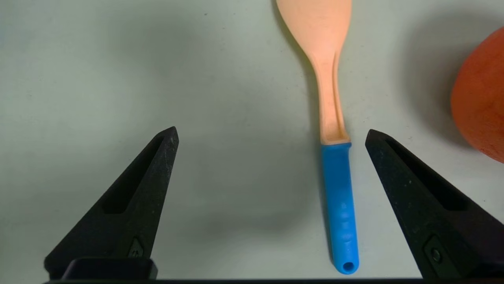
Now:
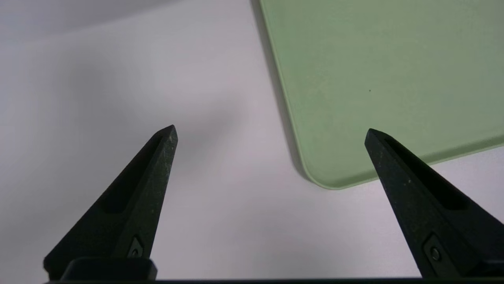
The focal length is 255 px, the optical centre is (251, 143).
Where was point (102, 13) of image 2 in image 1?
out of view
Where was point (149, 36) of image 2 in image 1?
out of view
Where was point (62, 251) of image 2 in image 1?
on the gripper
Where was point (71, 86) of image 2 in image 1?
out of view
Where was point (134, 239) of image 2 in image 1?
on the gripper
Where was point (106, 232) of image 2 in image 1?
on the gripper
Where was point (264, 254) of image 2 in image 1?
out of view
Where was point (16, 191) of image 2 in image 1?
out of view
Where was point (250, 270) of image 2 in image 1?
out of view
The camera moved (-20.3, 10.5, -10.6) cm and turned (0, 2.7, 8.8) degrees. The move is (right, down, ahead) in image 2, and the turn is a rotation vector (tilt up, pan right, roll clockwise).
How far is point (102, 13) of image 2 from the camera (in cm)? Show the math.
In image 1: out of view, so can't triangulate
Depth ≈ 25.4 cm
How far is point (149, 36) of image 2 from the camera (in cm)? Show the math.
In image 1: out of view, so can't triangulate
Depth ≈ 25.6 cm
